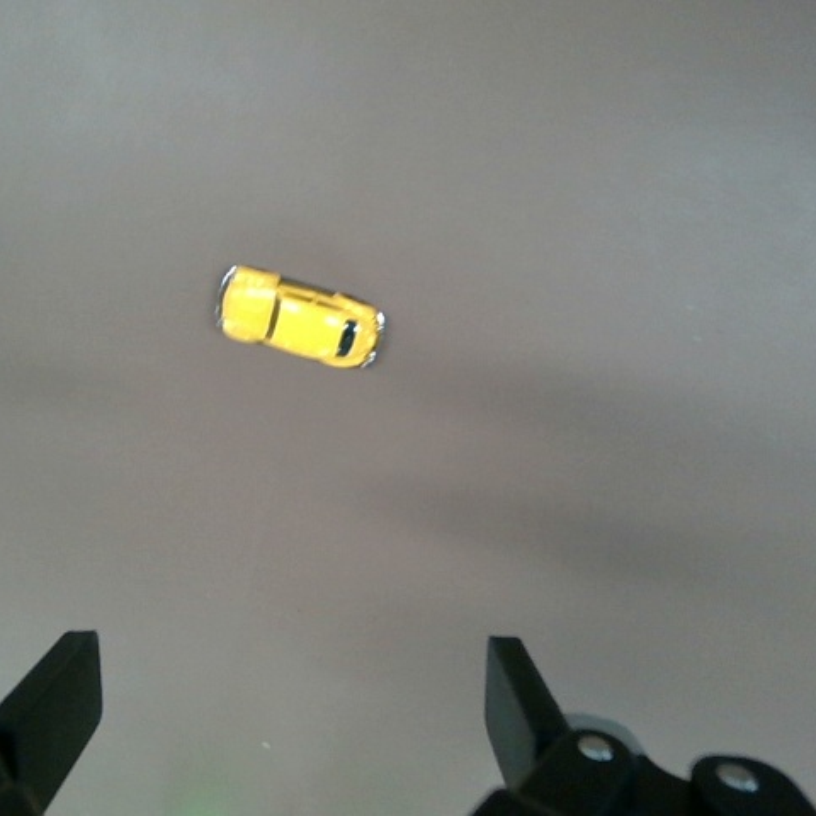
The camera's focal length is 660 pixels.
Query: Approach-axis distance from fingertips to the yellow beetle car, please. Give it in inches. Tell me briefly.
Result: 10.6 in ahead.
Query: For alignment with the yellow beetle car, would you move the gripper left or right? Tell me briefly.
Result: I'm going with left.
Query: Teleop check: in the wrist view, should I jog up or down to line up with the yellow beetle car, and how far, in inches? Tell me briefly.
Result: Just 3.7 in up.
